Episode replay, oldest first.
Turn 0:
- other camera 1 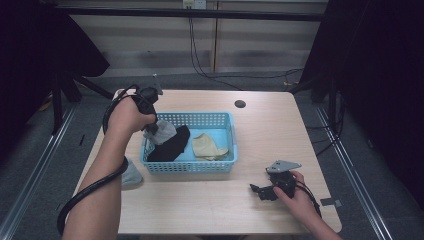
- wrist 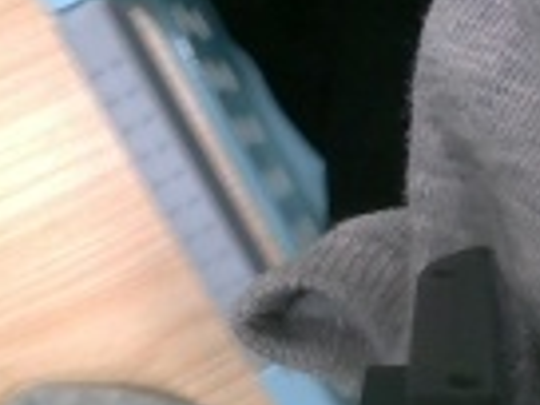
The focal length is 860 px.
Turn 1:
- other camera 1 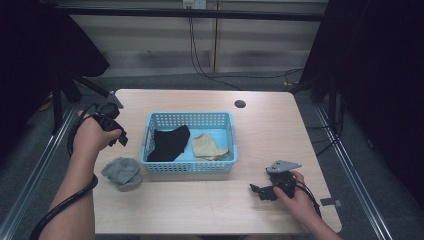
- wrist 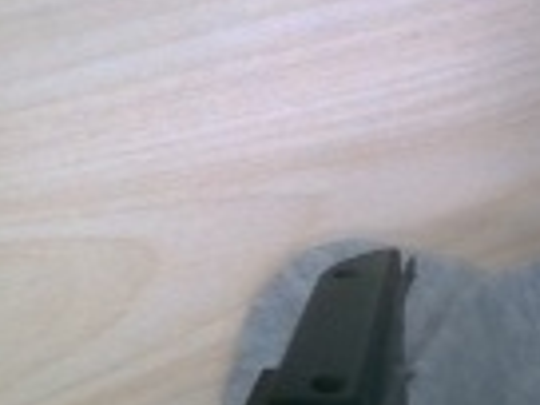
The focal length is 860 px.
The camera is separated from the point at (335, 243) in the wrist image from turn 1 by 21.3 centimeters.
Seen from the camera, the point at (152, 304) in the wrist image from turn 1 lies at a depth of 22.2 centimeters.
